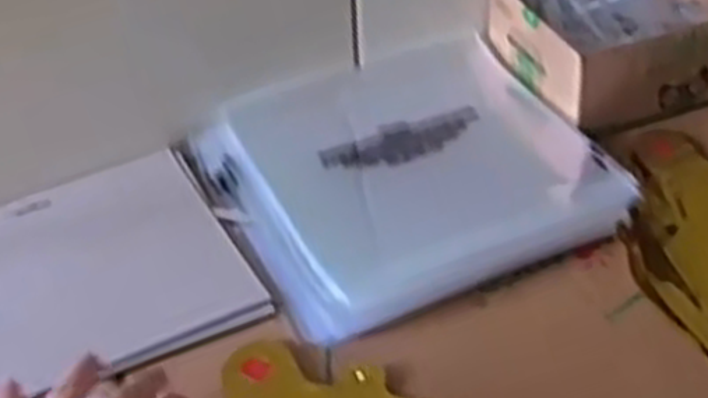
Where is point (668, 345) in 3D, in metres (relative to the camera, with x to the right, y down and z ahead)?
(0.179, 0.084, 0.627)

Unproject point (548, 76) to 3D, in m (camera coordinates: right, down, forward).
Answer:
(0.134, -0.085, 0.763)

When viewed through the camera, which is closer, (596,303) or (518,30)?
(596,303)

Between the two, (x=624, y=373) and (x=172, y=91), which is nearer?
(x=624, y=373)

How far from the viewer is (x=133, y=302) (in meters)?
0.669

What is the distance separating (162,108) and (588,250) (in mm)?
299

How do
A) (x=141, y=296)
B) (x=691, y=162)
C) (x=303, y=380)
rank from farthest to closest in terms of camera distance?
(x=691, y=162)
(x=141, y=296)
(x=303, y=380)

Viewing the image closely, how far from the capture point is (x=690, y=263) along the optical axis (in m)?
0.666

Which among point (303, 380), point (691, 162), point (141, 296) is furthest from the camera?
point (691, 162)

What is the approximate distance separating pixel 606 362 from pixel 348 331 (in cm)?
15.0

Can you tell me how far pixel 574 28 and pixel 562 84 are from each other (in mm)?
72

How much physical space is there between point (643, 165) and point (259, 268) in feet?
0.871

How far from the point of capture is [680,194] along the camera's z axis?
28.08 inches

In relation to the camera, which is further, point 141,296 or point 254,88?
point 254,88

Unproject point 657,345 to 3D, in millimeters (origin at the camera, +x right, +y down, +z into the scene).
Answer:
(173, 84, 629)

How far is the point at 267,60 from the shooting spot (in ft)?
2.533

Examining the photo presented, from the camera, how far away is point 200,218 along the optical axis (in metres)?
0.713

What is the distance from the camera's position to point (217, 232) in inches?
27.67

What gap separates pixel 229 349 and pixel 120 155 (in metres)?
0.192

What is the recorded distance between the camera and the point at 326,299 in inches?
25.38

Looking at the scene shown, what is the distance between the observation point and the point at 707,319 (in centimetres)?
63.5

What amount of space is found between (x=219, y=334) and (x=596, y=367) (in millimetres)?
217

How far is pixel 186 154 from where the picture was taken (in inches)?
29.84
